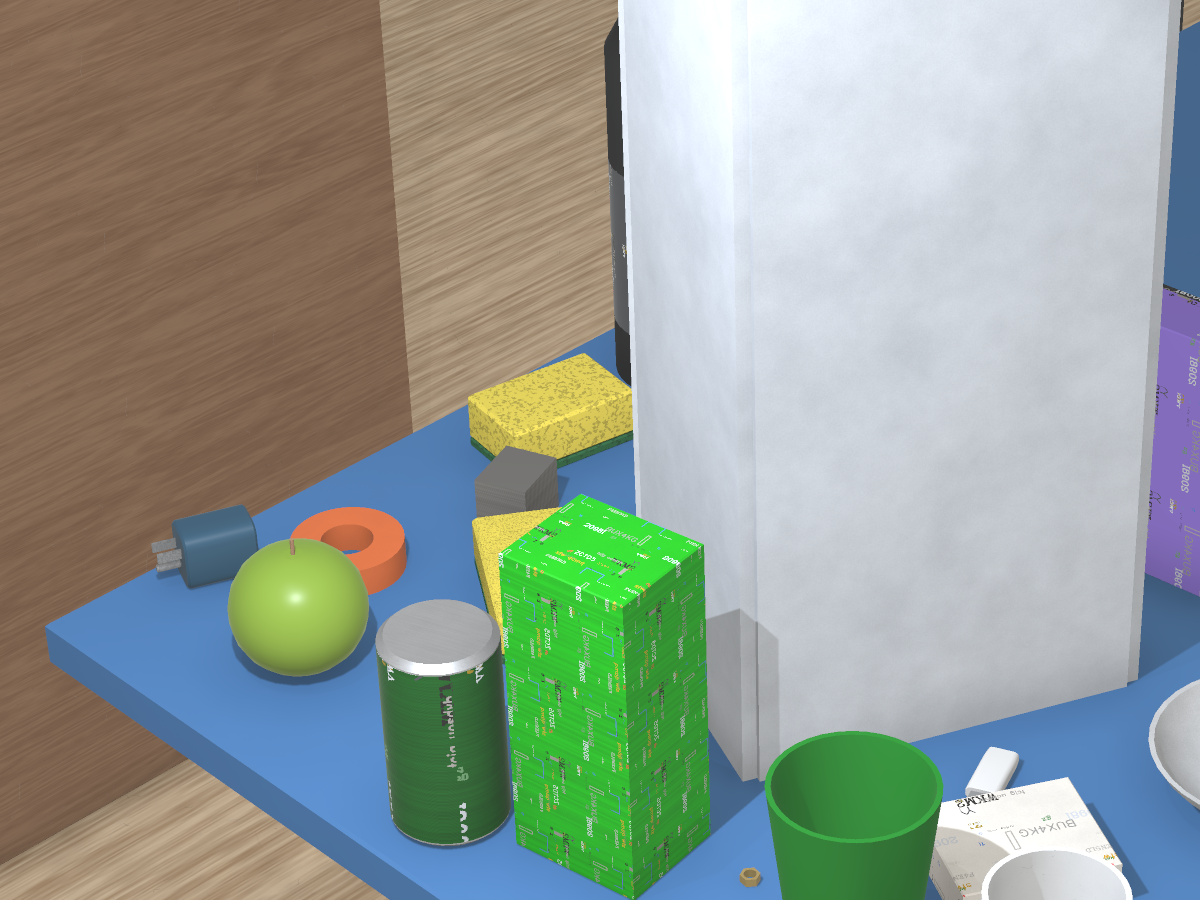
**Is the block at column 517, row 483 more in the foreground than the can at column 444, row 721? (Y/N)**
N

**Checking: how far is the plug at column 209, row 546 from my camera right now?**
2.02m

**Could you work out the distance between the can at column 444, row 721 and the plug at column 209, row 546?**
0.30m

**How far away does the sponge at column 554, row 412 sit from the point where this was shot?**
2.12m

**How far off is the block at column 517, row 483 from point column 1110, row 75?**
0.51m

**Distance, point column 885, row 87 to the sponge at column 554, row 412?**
0.51m

